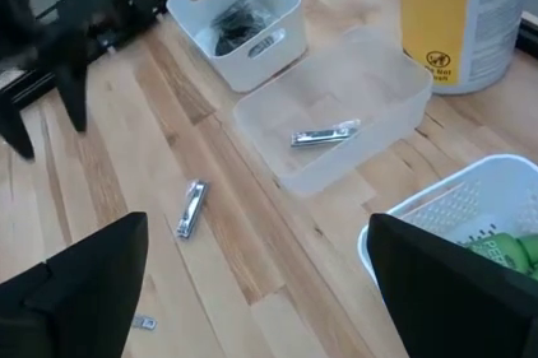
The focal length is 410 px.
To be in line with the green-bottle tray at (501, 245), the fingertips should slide 8.7 in right.
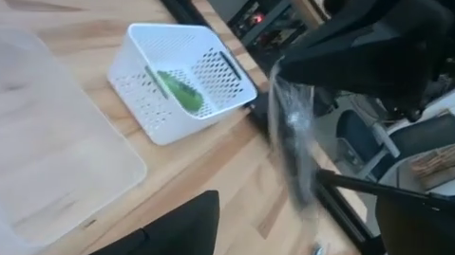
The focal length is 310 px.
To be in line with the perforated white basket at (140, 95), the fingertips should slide 7.3 in left.
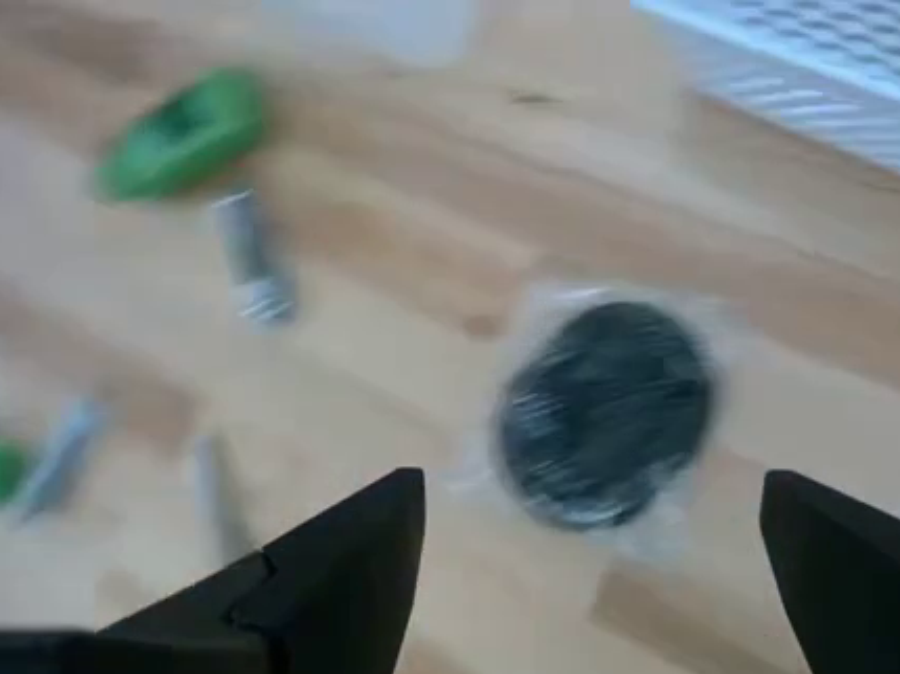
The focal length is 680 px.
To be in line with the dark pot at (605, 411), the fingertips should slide 0.8 in right.
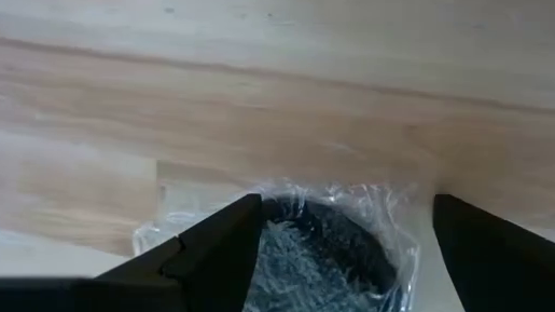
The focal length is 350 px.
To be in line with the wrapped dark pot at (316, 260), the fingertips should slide 0.4 in left.
